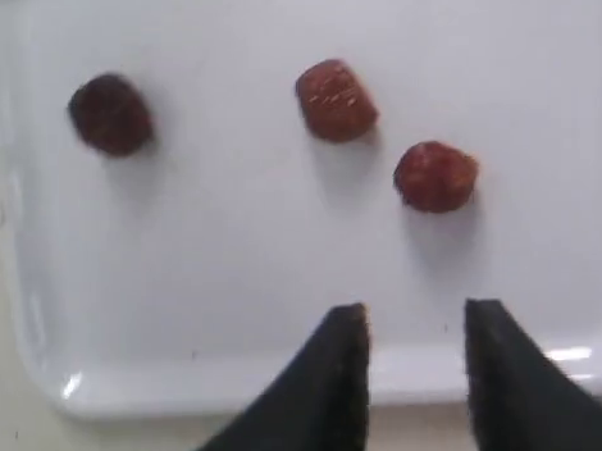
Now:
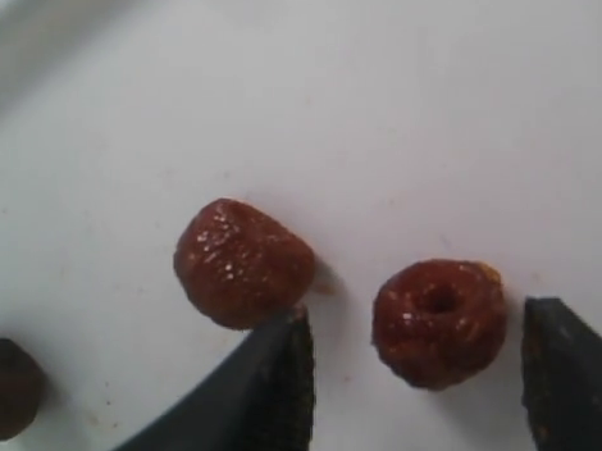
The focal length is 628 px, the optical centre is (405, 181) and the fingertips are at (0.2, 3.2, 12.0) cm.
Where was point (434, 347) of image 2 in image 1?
[431, 192]
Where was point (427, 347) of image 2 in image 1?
[427, 191]
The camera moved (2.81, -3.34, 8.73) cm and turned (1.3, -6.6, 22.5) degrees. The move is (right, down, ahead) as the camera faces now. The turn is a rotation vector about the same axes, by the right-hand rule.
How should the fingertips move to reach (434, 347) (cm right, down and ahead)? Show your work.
In image 1: (431, 192)
Lens distortion: small
Corrected for the turn = (431, 192) rotated by (-1.3, 6.6, -22.5) degrees = (507, 181)
Parallax in y = 181 − 347 = -166 px
Pixels from centre = 181 − 181 = 0 px
Depth = (focal length × move down − pixels from centre × move ahead) / parallax = (628 × (-3.34) − 0 × 8.73) / (-166) = (-2097.52 − 0) / (-166) = -2097.52 / (-166) = 12.6 cm
Right of the camera = (x − centre x) × depth / focal length = (434 − 405) × 12.6 / 628 = 0.6 cm
Down from the camera = (y − centre y) × depth / focal length = (347 − 181) × 12.6 / 628 = 3.3 cm
From the fingertips = (right, down, depth) − fingertips = (0.6, 3.3, 12.6) − (0.2, 3.2, 12.0) = (0.4, 0.1, 0.6) cm
Would closing now pinch that exact spot? maybe
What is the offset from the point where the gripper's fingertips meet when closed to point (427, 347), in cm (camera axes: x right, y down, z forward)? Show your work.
In image 1: (427, 191)
Lens distortion: small
Corrected for the turn = (427, 191) rotated by (-1.3, 6.6, -22.5) degrees = (503, 182)
Parallax in y = 182 − 347 = -165 px
Pixels from centre = 182 − 181 = 1 px
Depth = (focal length × move down − pixels from centre × move ahead) / parallax = (628 × (-3.34) − 1 × 8.73) / (-165) = (-2097.52 − 8.73) / (-165) = -2106.25 / (-165) = 12.8 cm
Right of the camera = (x − centre x) × depth / focal length = (427 − 405) × 12.8 / 628 = 0.4 cm
Down from the camera = (y − centre y) × depth / focal length = (347 − 181) × 12.8 / 628 = 3.4 cm
From the fingertips = (right, down, depth) − fingertips = (0.4, 3.4, 12.8) − (0.2, 3.2, 12.0) = (0.2, 0.2, 0.8) cm
Would closing now pinch that exact spot? maybe
